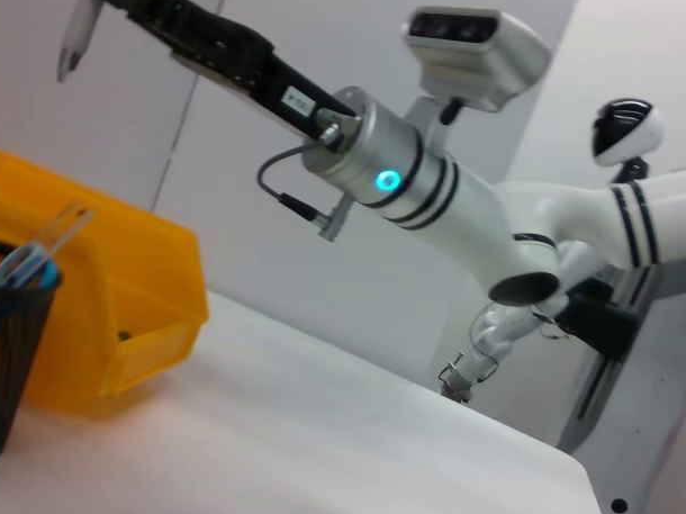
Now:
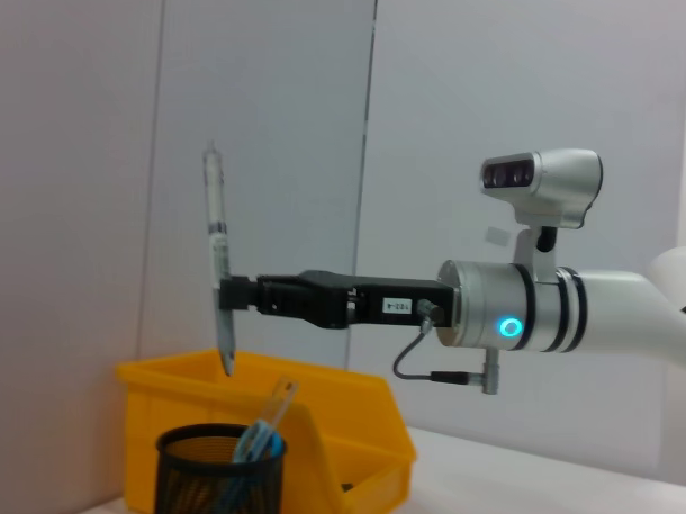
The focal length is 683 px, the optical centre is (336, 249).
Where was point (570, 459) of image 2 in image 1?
[351, 350]
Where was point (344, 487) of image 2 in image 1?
[121, 335]
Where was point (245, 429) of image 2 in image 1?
[14, 248]
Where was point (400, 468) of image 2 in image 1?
[188, 328]
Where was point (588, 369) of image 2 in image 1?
[392, 271]
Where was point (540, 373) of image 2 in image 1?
[347, 265]
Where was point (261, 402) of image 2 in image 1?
[42, 222]
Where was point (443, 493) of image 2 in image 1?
[224, 359]
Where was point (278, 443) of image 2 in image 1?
[52, 273]
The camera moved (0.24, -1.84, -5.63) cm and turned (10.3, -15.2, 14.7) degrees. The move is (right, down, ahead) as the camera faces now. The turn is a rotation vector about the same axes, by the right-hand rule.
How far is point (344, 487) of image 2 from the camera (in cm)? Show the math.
Same point in image 1: (121, 335)
Lens distortion: small
With the camera's turn undone = (121, 335) rotated by (-10.3, 15.2, -14.7) degrees = (347, 487)
Shift in x = 347 - 344 = 3 px, too small to triangulate
Depth ~ 58.6 cm
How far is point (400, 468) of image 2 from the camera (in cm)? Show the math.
Same point in image 1: (188, 328)
Lens distortion: small
With the camera's turn undone = (188, 328) rotated by (-10.3, 15.2, -14.7) degrees = (409, 466)
Shift in x = 409 - 400 = 9 px, too small to triangulate
Depth ~ 55.9 cm
